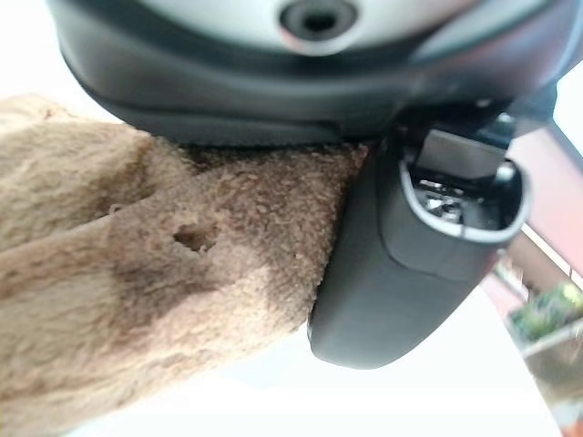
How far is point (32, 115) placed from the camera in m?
0.09

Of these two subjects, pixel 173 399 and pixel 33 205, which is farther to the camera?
pixel 173 399

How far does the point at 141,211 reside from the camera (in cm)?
6.9

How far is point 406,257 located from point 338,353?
0.04m

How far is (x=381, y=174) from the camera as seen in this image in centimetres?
6.0

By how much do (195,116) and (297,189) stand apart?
0.096 feet

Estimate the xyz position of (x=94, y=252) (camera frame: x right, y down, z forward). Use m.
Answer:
(-0.049, 0.005, 0.065)

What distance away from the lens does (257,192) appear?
74 mm

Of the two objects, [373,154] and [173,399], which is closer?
[373,154]

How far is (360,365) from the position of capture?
8.9 cm

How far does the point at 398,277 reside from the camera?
0.06 m

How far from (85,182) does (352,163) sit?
0.07m

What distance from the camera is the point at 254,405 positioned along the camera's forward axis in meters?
0.12

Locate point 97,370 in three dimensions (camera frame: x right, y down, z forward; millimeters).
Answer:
(-37, 25, 49)

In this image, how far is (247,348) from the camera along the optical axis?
0.08m

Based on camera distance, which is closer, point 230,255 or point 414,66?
point 414,66

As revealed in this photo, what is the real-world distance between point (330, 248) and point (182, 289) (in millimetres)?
38
